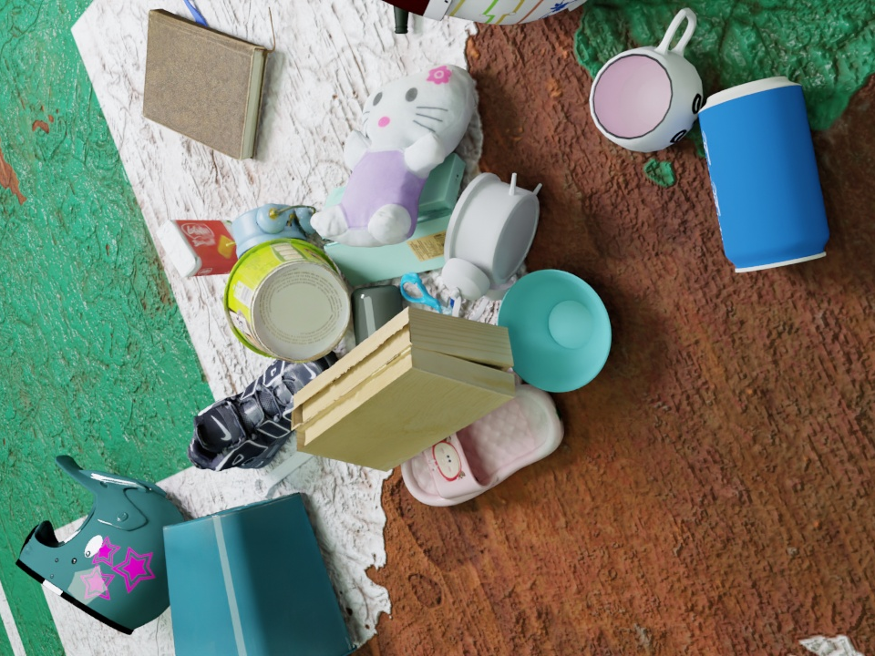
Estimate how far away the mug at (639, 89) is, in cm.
72.6
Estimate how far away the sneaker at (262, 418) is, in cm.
105.9
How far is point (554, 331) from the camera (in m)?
0.81
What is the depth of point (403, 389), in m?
0.84
